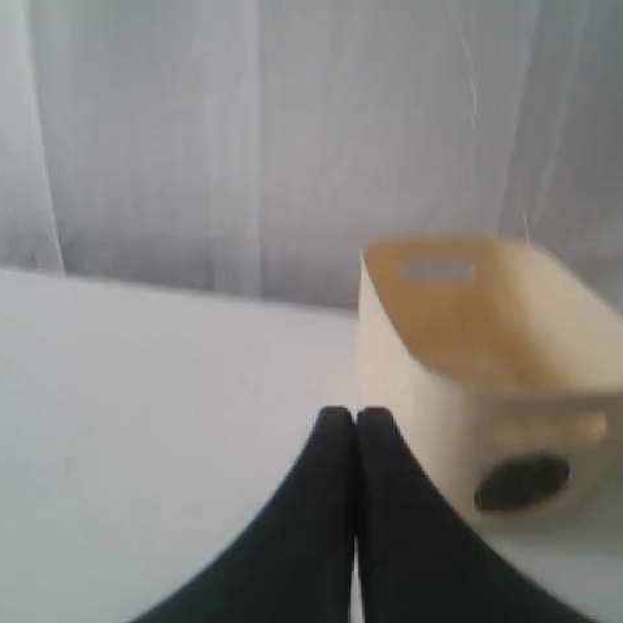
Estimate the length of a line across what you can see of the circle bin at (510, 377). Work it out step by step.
Physical size: about 26.5 cm
Opposite edges: (373, 247), (601, 475)
Size in the image = sqrt((601 - 373)^2 + (475 - 247)^2) = 322 px
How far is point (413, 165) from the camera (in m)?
0.700
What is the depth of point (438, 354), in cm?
64.2
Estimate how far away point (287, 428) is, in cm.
56.8
